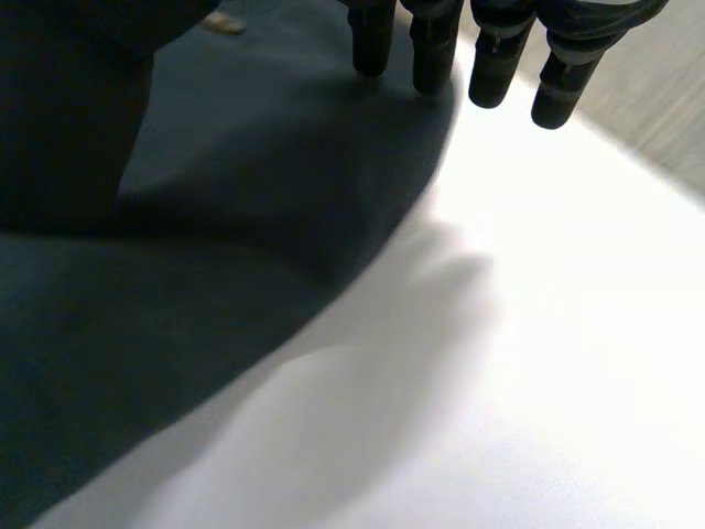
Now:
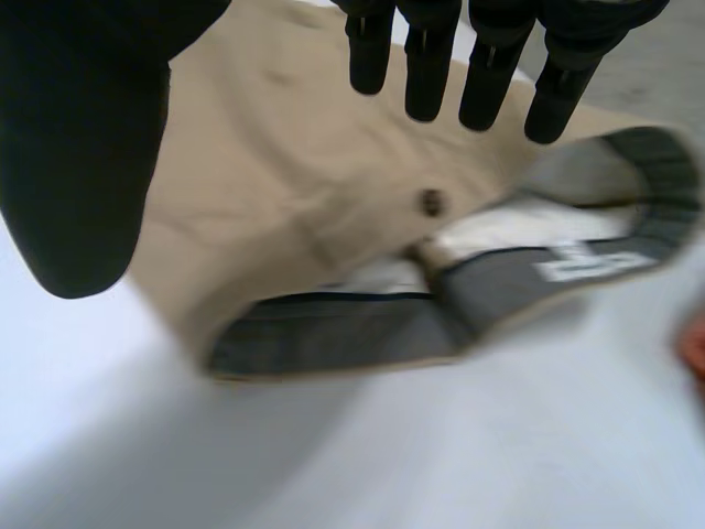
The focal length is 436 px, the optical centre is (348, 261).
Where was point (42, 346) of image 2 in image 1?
out of view
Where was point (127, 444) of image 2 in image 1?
out of view
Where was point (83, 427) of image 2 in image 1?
out of view
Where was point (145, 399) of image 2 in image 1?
out of view
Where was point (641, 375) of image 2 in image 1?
out of view
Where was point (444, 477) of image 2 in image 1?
out of view
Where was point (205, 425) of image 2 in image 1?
out of view
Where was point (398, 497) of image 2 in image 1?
out of view
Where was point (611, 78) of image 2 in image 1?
out of view
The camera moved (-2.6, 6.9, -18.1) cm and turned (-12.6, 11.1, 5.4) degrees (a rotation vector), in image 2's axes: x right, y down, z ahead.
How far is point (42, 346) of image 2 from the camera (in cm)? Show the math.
In image 1: out of view, so can't triangulate
Estimated depth ≈ 18.0 cm
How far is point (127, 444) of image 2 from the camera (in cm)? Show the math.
In image 1: out of view, so can't triangulate
Estimated depth ≈ 17.1 cm
